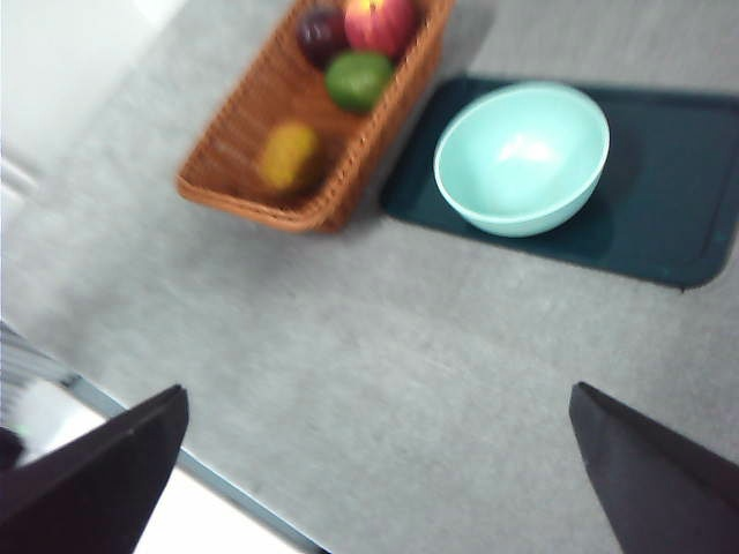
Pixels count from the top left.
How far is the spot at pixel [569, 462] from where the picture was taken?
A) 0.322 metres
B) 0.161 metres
A)
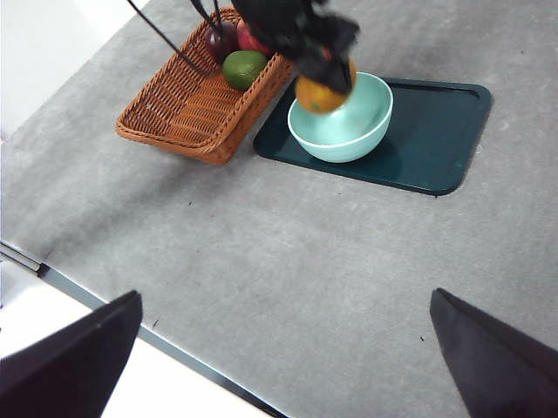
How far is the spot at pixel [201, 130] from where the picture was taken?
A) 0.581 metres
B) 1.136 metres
A)
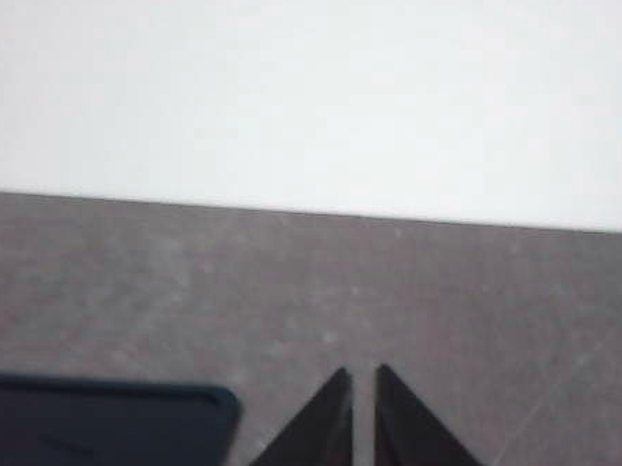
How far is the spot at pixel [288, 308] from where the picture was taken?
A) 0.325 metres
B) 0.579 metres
B)
